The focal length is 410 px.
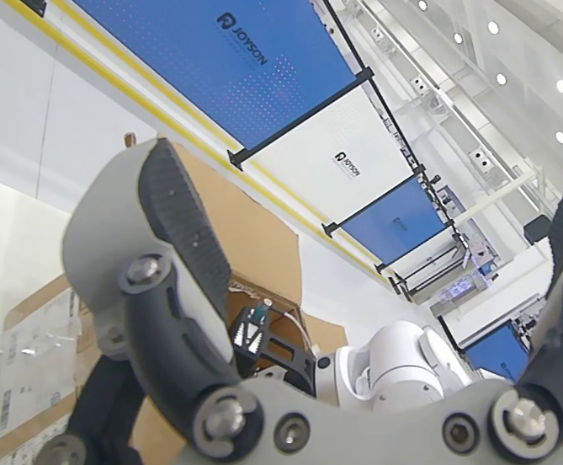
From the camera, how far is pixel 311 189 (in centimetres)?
352.6

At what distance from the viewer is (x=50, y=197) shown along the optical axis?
4.889 ft

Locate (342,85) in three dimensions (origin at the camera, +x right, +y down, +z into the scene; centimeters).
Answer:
(40.5, -100.8, 266.5)

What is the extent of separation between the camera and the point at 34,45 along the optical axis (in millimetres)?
1748

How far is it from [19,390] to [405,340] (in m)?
0.35

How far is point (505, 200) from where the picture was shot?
6410 mm

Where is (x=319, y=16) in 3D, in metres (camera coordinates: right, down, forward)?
(0.194, -1.265, 2.209)

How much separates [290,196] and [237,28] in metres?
1.63

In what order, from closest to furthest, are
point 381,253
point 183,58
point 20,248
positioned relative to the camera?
1. point 20,248
2. point 183,58
3. point 381,253

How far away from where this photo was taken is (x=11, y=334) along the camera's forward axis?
455mm

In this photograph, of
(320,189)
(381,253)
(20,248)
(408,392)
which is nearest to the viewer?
(408,392)

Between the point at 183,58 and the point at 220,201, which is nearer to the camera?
the point at 220,201

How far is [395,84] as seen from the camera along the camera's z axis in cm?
659.1

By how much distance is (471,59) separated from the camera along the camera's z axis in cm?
653.6

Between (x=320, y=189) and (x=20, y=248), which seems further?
(x=320, y=189)

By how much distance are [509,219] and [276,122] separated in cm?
524.9

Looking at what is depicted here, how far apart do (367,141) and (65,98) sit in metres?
2.10

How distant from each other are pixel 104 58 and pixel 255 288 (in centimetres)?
201.7

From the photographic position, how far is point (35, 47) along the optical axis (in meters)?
1.75

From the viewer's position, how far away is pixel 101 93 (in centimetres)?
199.0

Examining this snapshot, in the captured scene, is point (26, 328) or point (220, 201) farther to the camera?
point (220, 201)

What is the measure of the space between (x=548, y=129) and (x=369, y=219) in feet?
14.37

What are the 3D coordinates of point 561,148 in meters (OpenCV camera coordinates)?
(4.702, -1.318, 5.898)
